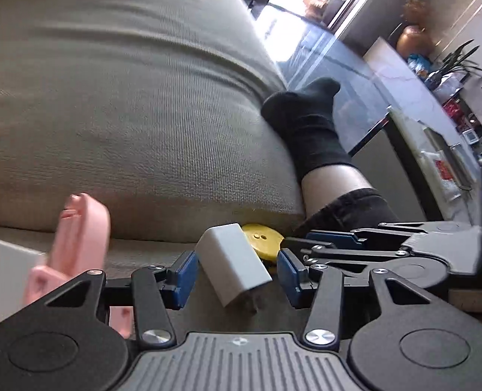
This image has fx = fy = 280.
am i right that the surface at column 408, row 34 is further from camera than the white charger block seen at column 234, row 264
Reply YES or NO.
YES

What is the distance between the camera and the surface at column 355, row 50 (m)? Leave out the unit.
2.090

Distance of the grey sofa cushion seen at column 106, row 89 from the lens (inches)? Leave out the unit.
8.9

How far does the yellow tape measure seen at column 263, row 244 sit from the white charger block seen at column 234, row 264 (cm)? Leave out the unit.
5.6

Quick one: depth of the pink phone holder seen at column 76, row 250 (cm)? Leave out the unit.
13.1

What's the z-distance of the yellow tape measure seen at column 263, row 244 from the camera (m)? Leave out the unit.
0.228

